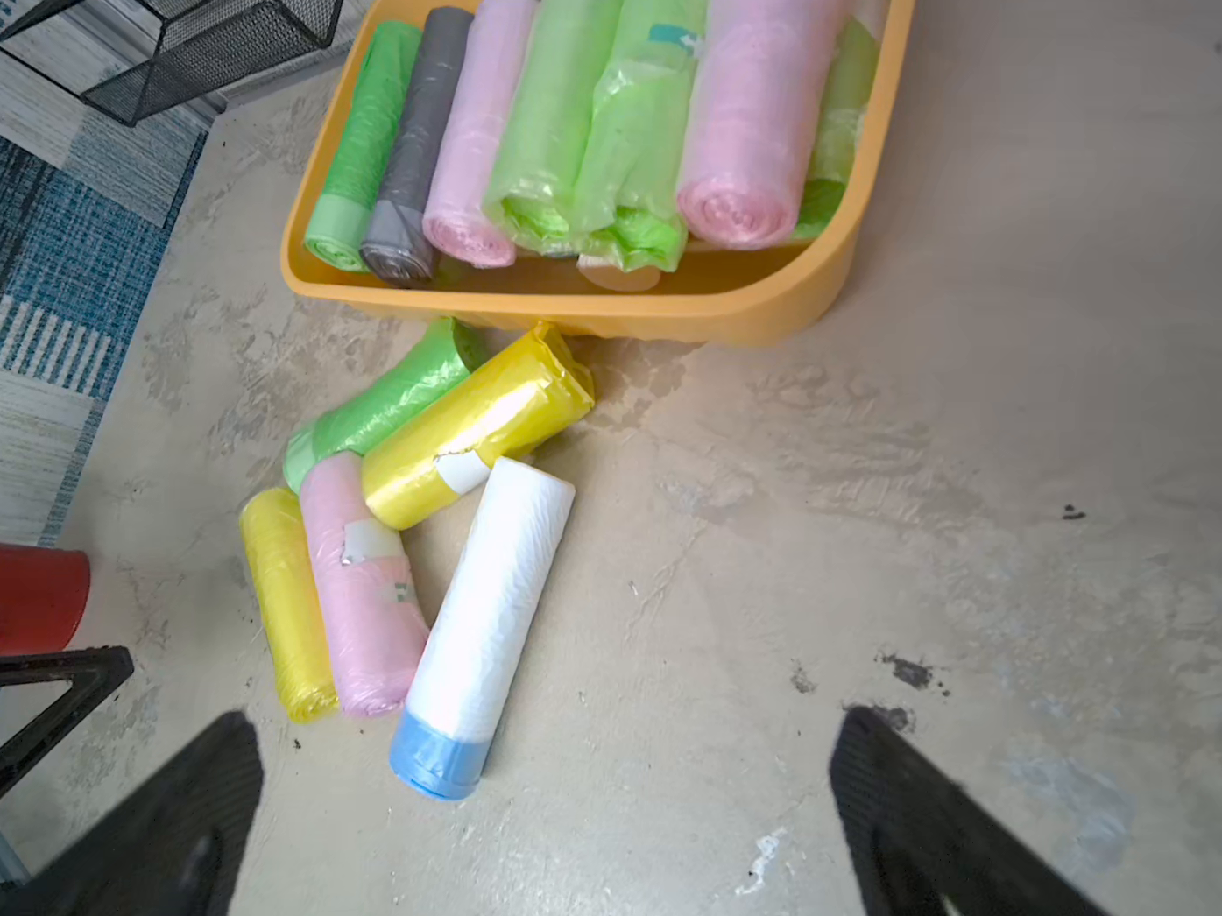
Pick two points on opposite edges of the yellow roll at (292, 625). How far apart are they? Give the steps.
Real span ≈ 13.5 cm
Opposite edges: (264, 491), (313, 720)
Apparent span = sqrt((313 - 264)^2 + (720 - 491)^2) = 234 px
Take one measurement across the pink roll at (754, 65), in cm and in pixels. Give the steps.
Real span ≈ 4.7 cm
Opposite edges: (701, 57), (826, 77)
Apparent span = sqrt((826 - 701)^2 + (77 - 57)^2) = 127 px
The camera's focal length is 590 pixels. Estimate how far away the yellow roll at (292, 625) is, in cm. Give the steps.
Distance = focal length * real span / apparent span = 590 * 13.5 / 234 = 34.0 cm
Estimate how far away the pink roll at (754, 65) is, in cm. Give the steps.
Distance = focal length * real span / apparent span = 590 * 4.7 / 127 = 21.8 cm
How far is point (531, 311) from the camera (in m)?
0.27
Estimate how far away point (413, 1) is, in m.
0.43
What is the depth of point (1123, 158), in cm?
22.9
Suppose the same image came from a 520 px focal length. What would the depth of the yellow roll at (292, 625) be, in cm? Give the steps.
Distance = focal length * real span / apparent span = 520 * 13.5 / 234 = 30.0 cm
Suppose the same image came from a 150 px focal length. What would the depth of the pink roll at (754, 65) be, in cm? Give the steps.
Distance = focal length * real span / apparent span = 150 * 4.7 / 127 = 5.6 cm
